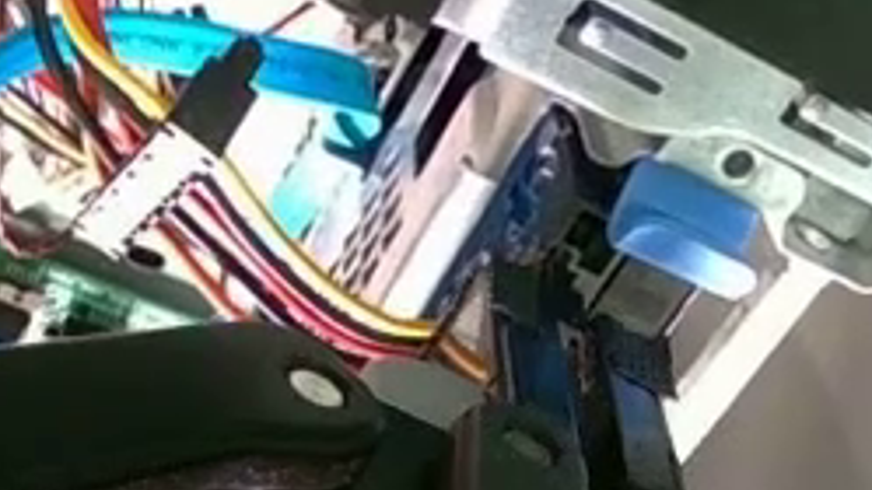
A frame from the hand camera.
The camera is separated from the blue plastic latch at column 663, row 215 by 6 inches.
